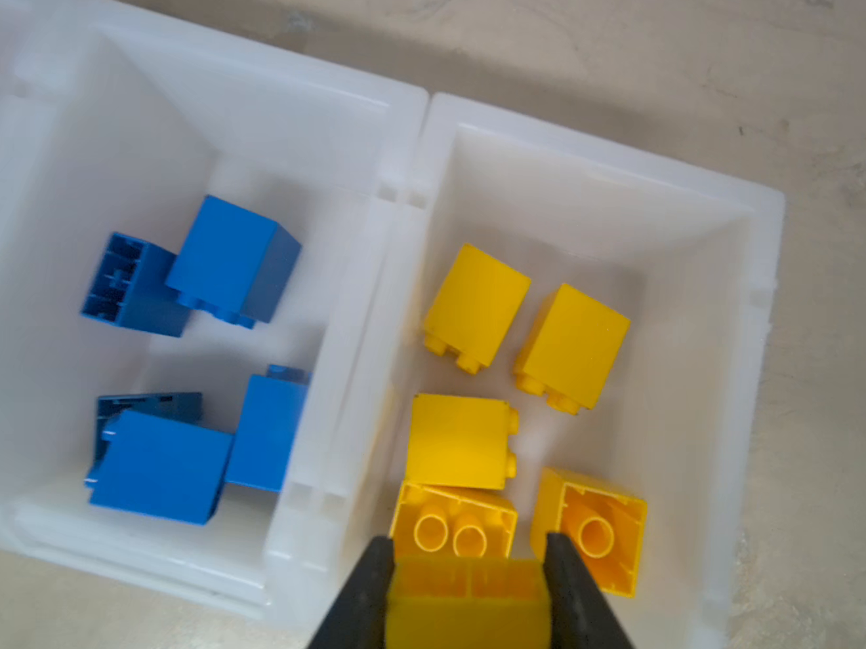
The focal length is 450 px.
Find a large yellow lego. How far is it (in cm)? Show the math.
Location: (470, 608)
Endpoints: (385, 634), (549, 636)
Span in the image = √((549 - 385)² + (636 - 634)²) = 164 px
True span ≈ 2.8 cm
Distance = focal length × true span / span in the image = 450 × 2.8 / 164 = 7.7 cm
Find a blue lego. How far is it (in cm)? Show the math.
Location: (237, 256)
Endpoints: (212, 314), (255, 213)
Span in the image = √((255 - 212)² + (314 - 213)²) = 110 px
True span ≈ 4.2 cm
Distance = focal length × true span / span in the image = 450 × 4.2 / 110 = 17.2 cm
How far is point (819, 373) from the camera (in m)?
0.217
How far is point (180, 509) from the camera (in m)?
0.160
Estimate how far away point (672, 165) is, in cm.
14.4
